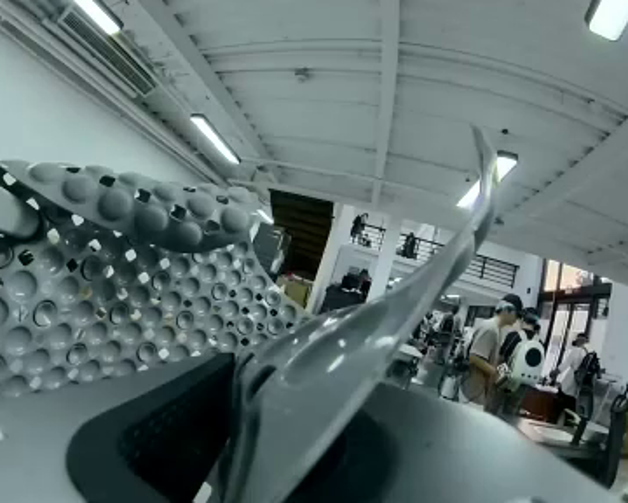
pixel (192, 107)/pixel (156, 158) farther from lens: Pixel (156, 158)
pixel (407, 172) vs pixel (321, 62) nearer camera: Pixel (321, 62)
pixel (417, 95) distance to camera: 1.9 m
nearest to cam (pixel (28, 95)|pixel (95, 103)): Pixel (28, 95)
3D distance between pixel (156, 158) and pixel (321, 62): 2.9 m
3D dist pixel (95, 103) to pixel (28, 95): 0.8 m
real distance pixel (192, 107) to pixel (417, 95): 2.5 m
